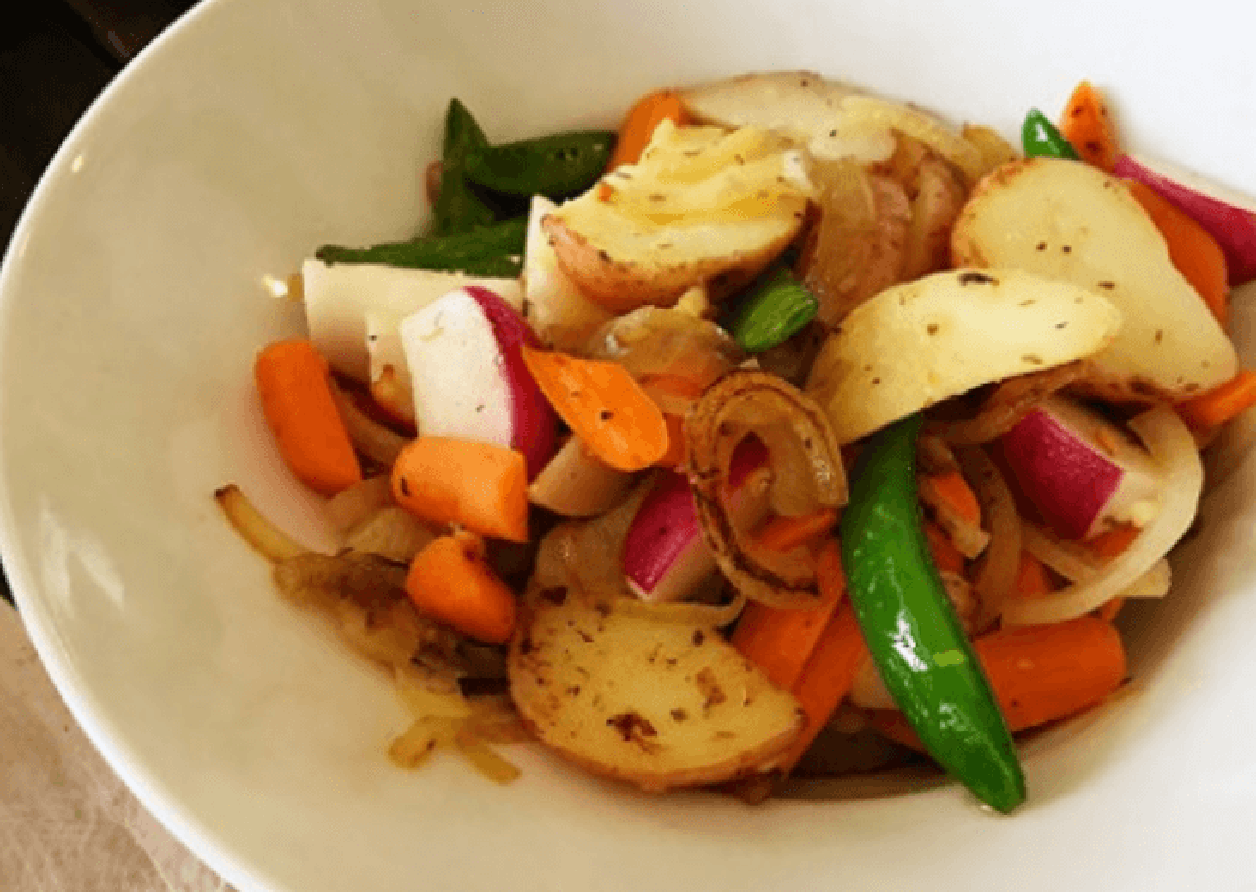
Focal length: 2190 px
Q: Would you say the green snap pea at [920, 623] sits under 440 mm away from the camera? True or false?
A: True
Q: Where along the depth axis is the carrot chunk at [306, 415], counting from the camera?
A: 386 mm
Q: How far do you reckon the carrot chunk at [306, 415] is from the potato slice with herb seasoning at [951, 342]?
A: 113 mm
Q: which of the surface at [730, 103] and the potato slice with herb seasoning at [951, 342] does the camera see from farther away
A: The surface at [730, 103]
